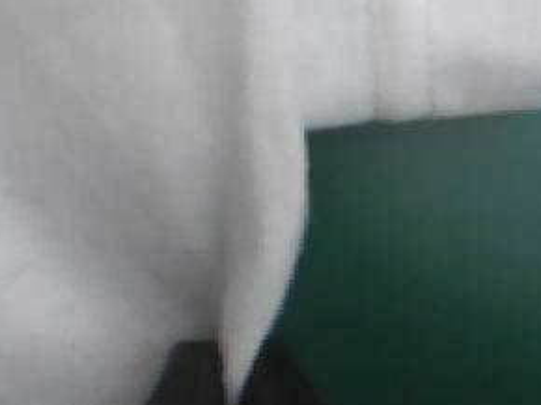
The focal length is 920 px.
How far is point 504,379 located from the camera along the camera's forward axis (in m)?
0.118

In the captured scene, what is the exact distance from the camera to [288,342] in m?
0.118

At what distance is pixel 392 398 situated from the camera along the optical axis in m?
0.119

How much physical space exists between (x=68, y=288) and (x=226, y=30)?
0.128ft

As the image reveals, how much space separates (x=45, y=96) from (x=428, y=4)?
4.7 cm

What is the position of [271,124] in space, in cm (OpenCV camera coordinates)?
(0.0, -0.9, 10.7)

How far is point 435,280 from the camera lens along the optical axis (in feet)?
0.379

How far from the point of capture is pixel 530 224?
11.4cm

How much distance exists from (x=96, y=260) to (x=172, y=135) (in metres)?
0.020

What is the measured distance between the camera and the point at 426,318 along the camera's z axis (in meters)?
0.117

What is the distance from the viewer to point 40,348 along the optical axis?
117 millimetres

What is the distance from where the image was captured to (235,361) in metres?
0.111

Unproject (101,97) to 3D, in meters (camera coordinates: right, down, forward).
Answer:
(-0.021, -0.013, 0.111)

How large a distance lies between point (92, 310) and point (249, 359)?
0.022m

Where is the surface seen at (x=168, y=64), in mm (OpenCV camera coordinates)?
(-12, -16, 109)

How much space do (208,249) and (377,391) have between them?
28 mm

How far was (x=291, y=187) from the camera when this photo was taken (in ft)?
0.356
